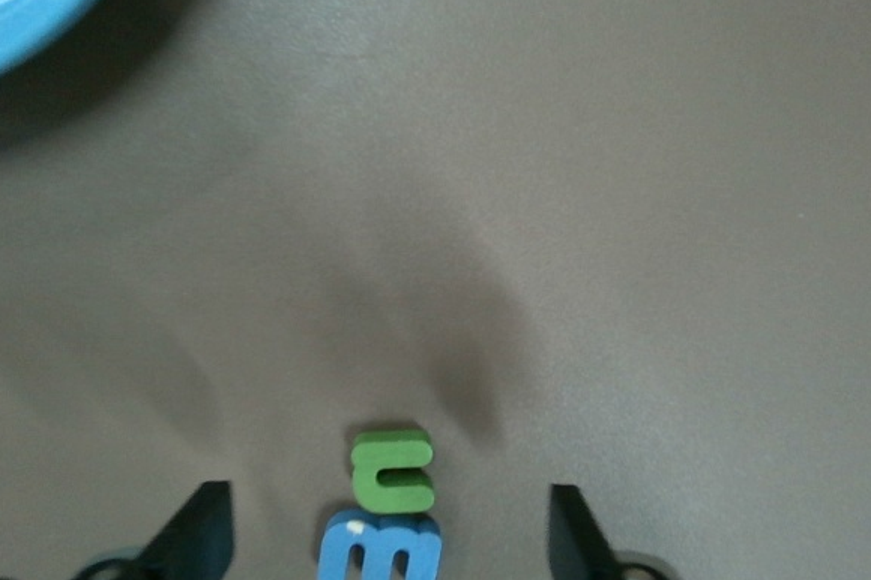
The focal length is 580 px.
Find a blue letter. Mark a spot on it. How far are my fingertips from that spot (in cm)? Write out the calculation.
Where the fingertips would meet: pixel (390, 521), depth ≈ 16.4 cm
Blue letter: pixel (400, 534), depth ≈ 18.0 cm
Ahead = object depth - fingertip depth = 18.0 - 16.4 = 1.6 cm
Right of the fingertips ≈ 0.2 cm
Down from the fingertips ≈ 1.0 cm
Straight-line distance = √(ahead² + right² + down²) = √(1.6² + 0.2² + 1.0²) = 1.9 cm
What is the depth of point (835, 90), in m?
0.17
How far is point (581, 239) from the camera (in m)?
0.17
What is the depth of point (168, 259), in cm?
16.8
